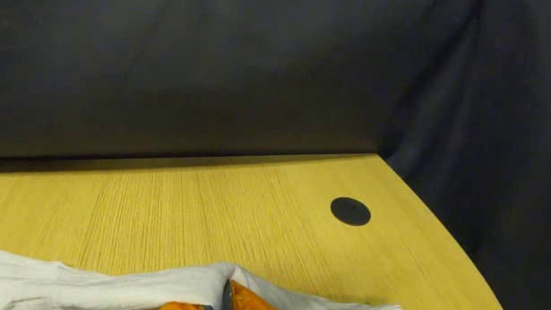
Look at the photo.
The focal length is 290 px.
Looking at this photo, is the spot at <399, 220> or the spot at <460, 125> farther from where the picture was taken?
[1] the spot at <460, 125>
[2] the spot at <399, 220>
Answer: [1] the spot at <460, 125>
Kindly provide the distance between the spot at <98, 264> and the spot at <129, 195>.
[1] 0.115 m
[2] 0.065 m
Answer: [1] 0.115 m
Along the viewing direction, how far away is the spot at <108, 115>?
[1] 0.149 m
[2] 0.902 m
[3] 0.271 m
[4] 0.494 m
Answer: [3] 0.271 m
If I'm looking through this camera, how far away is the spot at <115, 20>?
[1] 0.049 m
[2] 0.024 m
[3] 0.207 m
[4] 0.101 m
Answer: [3] 0.207 m
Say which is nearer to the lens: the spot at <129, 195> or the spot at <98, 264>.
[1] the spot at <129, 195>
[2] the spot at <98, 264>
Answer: [2] the spot at <98, 264>
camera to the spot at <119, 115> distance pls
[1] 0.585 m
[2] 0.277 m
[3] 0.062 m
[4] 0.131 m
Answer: [2] 0.277 m
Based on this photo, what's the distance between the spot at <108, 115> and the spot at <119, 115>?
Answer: 0.012 m
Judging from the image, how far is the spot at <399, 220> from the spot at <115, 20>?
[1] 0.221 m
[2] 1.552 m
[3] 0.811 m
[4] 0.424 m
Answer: [4] 0.424 m
